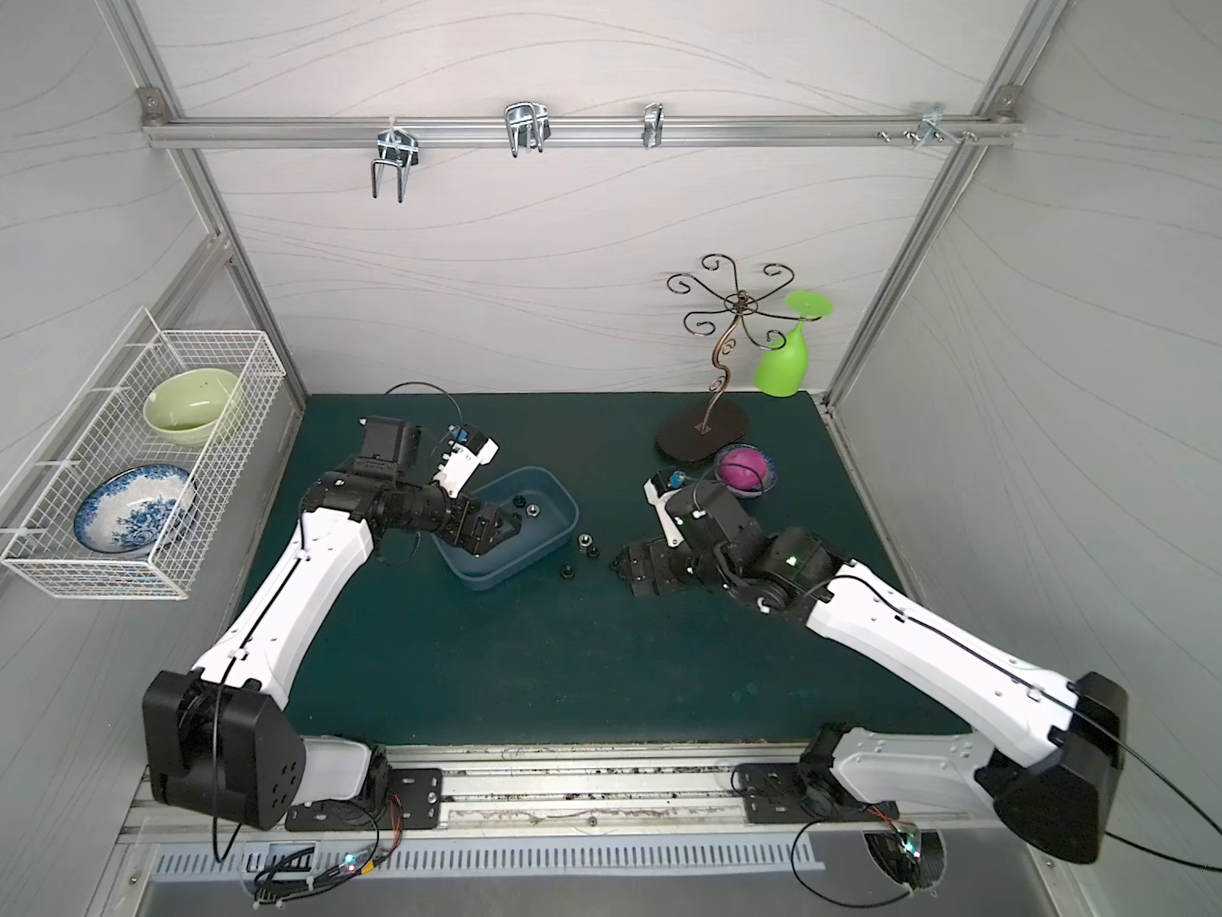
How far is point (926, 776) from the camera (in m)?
0.535
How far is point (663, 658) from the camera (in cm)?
87.8
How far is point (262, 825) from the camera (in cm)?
41.7
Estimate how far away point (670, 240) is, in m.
0.969
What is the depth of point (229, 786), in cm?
41.7
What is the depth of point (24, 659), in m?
0.590
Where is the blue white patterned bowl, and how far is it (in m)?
(133, 511), 0.653 m
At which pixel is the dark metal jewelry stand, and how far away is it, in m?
(693, 439), 1.159 m
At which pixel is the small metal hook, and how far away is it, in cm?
(652, 132), 79.2 cm
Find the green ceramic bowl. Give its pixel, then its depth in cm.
(185, 407), 72.9 cm
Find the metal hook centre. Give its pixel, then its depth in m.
(529, 131), 0.769 m
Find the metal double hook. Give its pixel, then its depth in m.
(396, 146), 0.797 m
